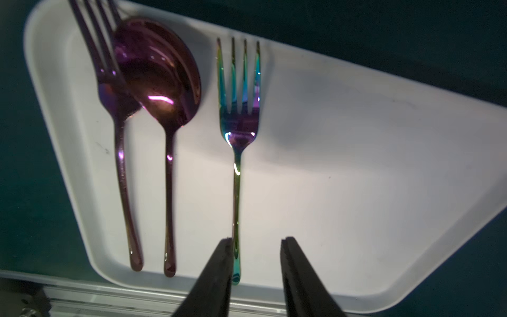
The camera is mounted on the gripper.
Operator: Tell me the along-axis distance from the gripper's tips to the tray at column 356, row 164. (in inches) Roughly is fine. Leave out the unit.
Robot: 2
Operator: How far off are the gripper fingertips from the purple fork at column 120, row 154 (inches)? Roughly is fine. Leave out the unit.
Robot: 4
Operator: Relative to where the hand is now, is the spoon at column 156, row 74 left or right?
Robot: left
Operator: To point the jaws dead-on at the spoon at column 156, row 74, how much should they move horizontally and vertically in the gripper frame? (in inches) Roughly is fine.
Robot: 2 left and 3 up
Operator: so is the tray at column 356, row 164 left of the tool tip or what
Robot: No.
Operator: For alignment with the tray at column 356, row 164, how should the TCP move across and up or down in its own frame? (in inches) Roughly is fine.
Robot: 3 right and 1 up
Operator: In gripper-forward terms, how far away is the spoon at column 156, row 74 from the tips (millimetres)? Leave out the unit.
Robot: 31
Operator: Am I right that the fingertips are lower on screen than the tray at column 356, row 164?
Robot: Yes.
